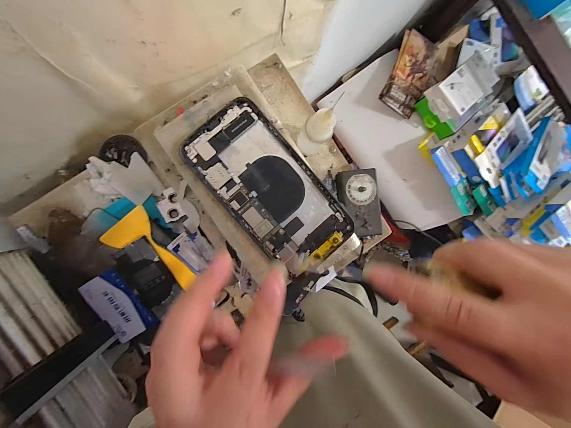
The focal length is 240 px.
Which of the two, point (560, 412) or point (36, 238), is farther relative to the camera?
point (36, 238)

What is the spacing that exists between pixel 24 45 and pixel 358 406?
0.448 m

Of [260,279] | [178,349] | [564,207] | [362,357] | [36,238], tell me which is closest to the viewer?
[178,349]

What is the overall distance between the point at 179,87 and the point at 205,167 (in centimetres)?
25.9

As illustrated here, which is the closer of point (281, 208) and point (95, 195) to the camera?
point (281, 208)

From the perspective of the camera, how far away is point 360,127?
0.821m

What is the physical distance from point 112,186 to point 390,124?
78.4 cm

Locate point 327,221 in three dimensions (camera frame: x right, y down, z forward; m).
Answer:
(0.037, 0.007, 0.211)

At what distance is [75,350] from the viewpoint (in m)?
0.238

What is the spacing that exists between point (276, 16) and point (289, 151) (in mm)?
289

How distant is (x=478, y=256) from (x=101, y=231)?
0.357 meters

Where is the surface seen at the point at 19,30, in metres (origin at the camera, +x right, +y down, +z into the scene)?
(-0.224, -0.155, 0.204)

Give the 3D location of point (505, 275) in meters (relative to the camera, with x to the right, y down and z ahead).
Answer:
(0.121, 0.034, 0.132)

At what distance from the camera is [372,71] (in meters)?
0.788

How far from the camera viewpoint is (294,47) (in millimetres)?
467

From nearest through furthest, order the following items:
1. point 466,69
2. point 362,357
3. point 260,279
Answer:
point 260,279
point 362,357
point 466,69

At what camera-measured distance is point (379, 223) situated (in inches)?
12.58

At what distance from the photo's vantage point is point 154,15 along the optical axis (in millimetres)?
261

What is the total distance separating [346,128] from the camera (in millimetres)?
846

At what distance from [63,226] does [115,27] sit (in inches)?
8.83

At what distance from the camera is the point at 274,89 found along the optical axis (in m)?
0.338

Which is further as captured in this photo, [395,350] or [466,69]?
[466,69]

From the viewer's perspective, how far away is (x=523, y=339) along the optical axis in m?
0.116
